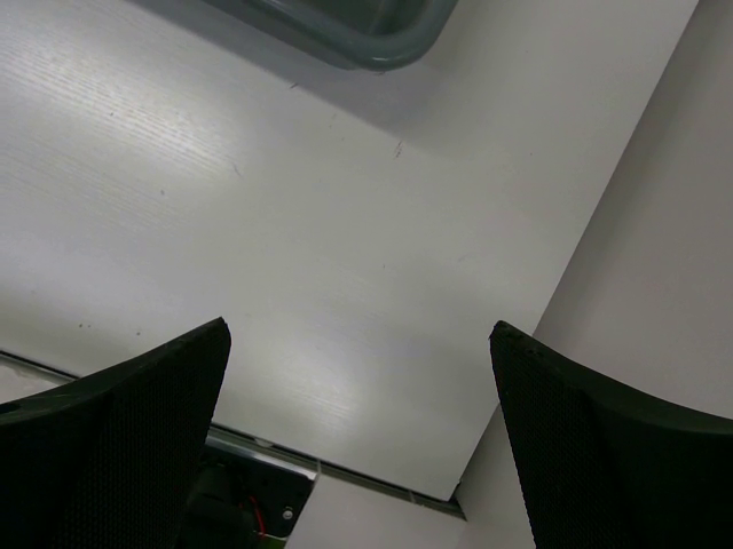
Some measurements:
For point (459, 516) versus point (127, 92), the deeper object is point (459, 516).
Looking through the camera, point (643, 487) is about 0.063 meters away.
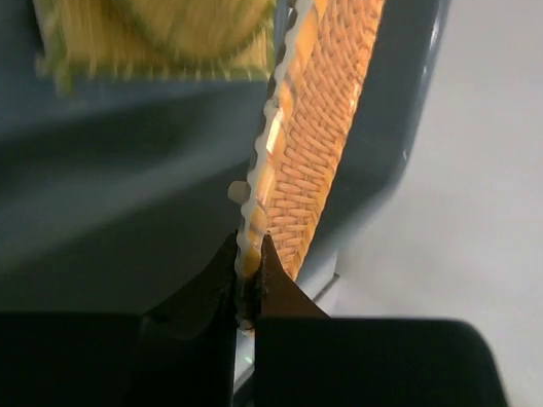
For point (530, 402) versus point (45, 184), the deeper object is point (530, 402).
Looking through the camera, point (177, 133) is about 0.316 meters away.
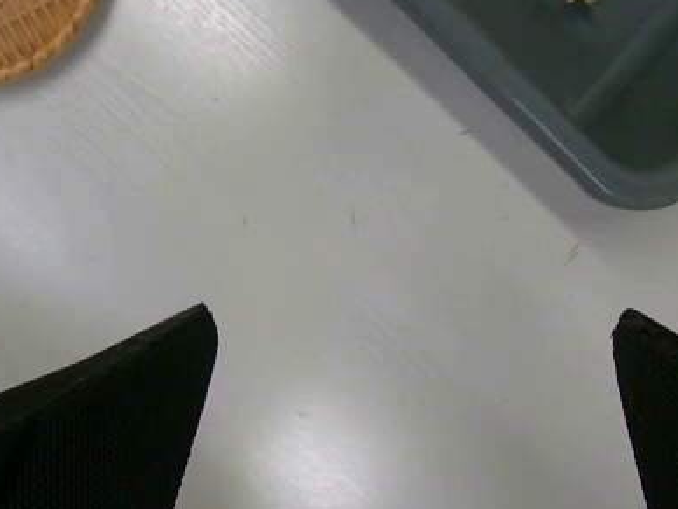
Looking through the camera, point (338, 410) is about 0.497 meters away.
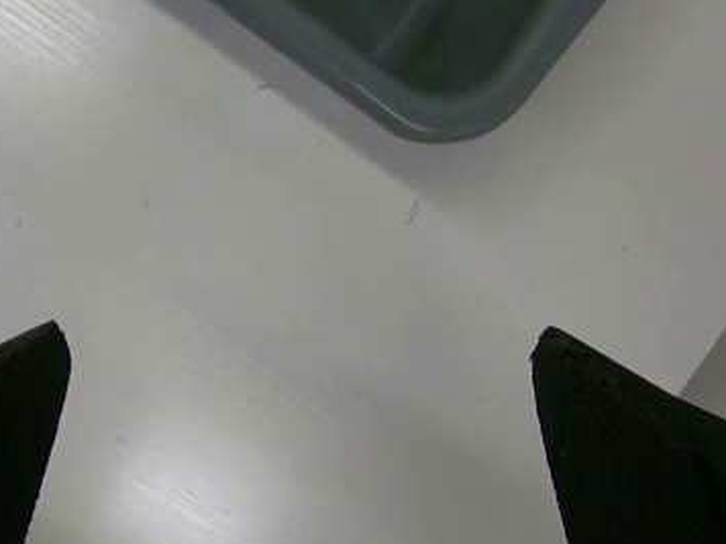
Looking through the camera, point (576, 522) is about 0.125 meters away.
